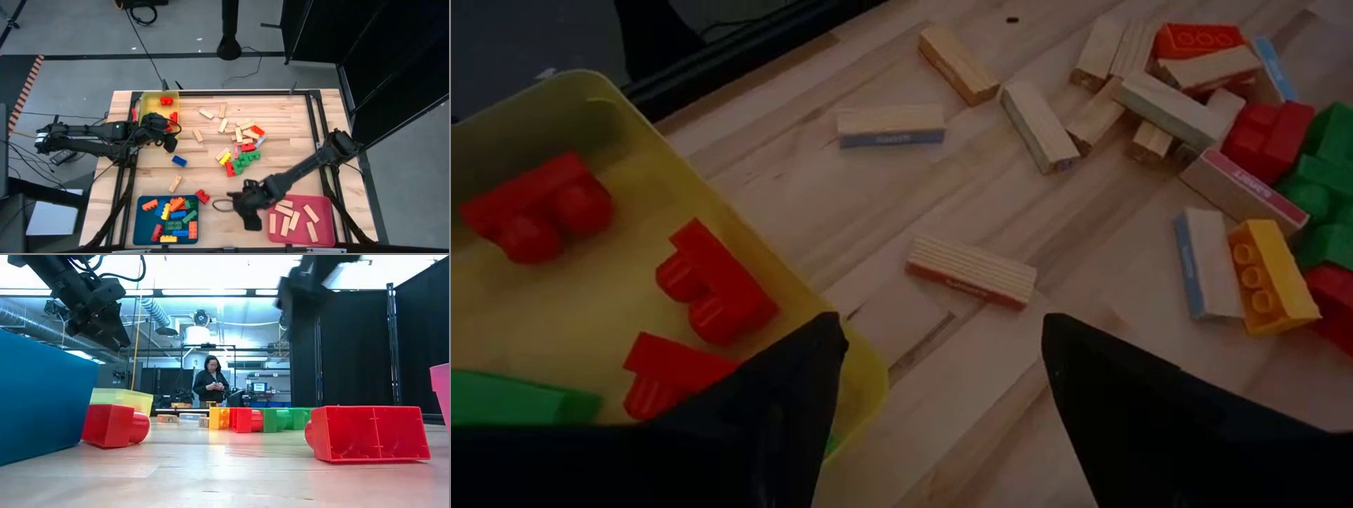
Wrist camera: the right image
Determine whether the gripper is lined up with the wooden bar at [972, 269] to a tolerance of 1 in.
No.
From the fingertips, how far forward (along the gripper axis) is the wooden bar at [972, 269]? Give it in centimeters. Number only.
15.7
